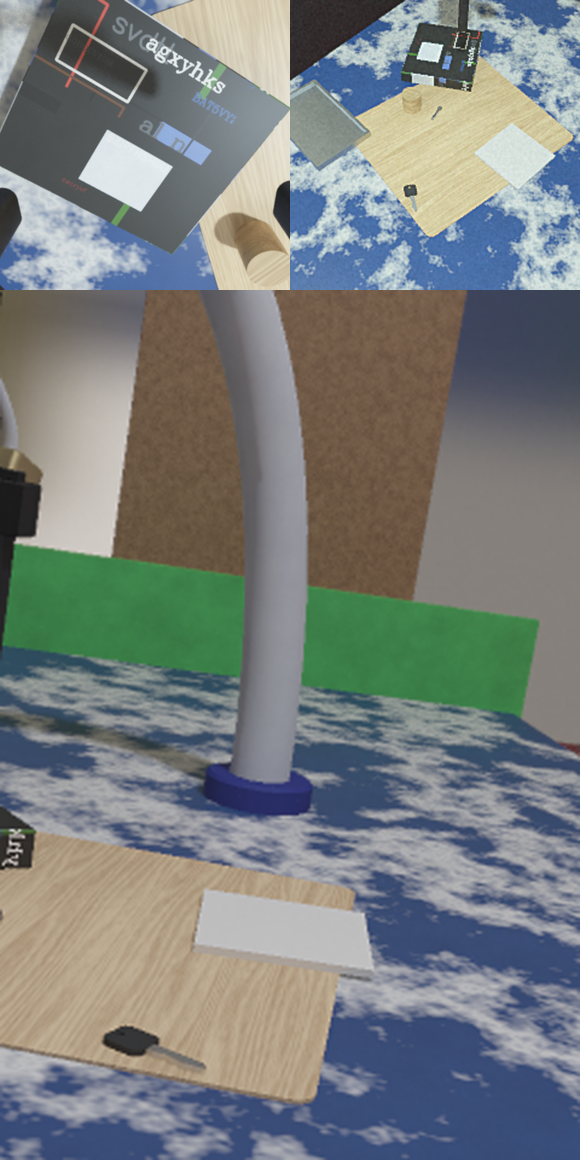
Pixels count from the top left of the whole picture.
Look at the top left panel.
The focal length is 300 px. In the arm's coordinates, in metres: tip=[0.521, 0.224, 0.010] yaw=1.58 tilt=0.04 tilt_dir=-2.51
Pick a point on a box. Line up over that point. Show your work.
Box: at (131, 121)
Going straight down, the gripper lands at: (147, 125)
Error right in the image ~ -0.010 m
Error up in the image ~ 0.003 m
Image right, in the arm's axes = (cos(yaw), sin(yaw)) = (cos(1.58), sin(1.58)) = (-0.009, 1.000)
Image up, in the arm's axes = (-sin(yaw), cos(yaw)) = (-1.000, -0.009)
Move = error right * image right + error up * image up = -0.010 * (-0.009, 1.000) + 0.003 * (-1.000, -0.009) = (-0.003, -0.010) m
Goal = tip + move = (0.521, 0.224) + (-0.003, -0.010) = (0.518, 0.214) m
Distance to move = sqrt((-0.003)**2 + (-0.010)**2) = 0.010 m
Lined up before moving (within 0.02 m)? 0.010 < 0.02, so yes
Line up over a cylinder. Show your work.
Cylinder: at (262, 254)
Going straight down, the gripper lands at: (147, 125)
Error right in the image ~ 0.086 m
Error up in the image ~ -0.101 m
Image right, in the arm's axes = (cos(yaw), sin(yaw)) = (cos(1.58), sin(1.58)) = (-0.009, 1.000)
Image up, in the arm's axes = (-sin(yaw), cos(yaw)) = (-1.000, -0.009)
Move = error right * image right + error up * image up = 0.086 * (-0.009, 1.000) + (-0.101) * (-1.000, -0.009) = (0.100, 0.087) m
Goal = tip + move = (0.521, 0.224) + (0.100, 0.087) = (0.621, 0.311) m
Distance to move = sqrt(0.100**2 + 0.087**2) = 0.133 m
Lined up before moving (within 0.02 m)? 0.133 >= 0.02, so no
